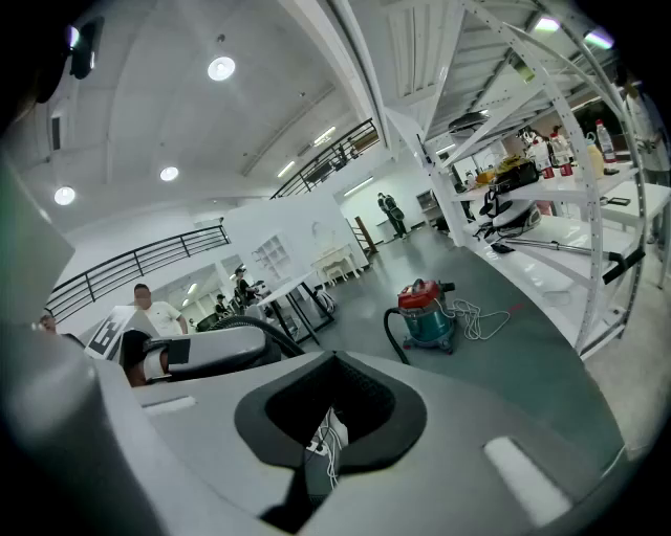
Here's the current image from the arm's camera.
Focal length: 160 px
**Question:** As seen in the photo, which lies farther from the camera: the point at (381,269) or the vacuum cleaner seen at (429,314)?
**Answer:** The point at (381,269) is deeper.

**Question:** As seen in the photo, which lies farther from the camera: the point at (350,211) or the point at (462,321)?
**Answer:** The point at (350,211) is deeper.

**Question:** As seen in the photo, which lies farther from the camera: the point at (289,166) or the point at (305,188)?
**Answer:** The point at (289,166) is deeper.

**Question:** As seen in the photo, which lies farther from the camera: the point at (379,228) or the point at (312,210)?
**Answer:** The point at (379,228) is deeper.

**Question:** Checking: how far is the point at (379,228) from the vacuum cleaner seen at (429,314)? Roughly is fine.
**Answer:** Around 5.1 meters, point to point.

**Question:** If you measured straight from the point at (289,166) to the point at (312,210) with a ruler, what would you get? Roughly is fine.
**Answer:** approx 5.5 meters

